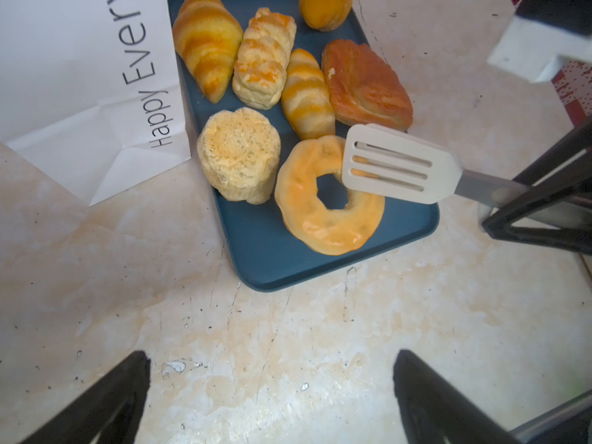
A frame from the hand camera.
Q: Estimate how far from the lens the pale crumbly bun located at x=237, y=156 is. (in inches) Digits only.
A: 9.4
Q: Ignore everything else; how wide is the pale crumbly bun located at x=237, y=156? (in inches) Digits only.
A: 3.1
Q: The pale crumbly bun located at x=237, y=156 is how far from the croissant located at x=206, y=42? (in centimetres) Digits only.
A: 13.5
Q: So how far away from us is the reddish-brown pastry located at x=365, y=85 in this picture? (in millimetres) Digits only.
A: 301
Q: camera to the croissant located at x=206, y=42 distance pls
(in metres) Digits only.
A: 0.274
